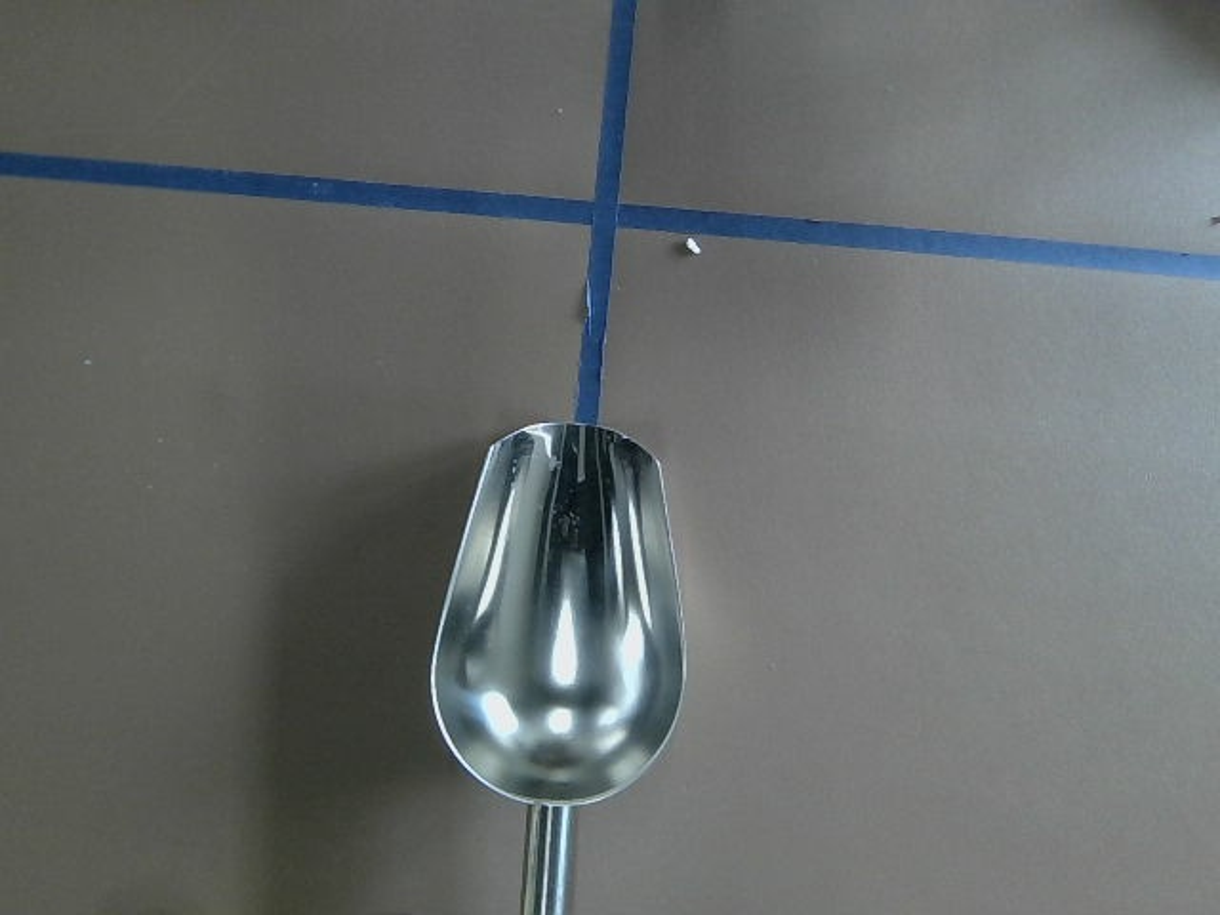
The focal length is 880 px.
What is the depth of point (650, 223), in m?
0.372
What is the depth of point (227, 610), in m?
0.377
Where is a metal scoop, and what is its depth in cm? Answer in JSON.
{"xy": [561, 656], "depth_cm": 35.1}
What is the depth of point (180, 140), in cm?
37.2
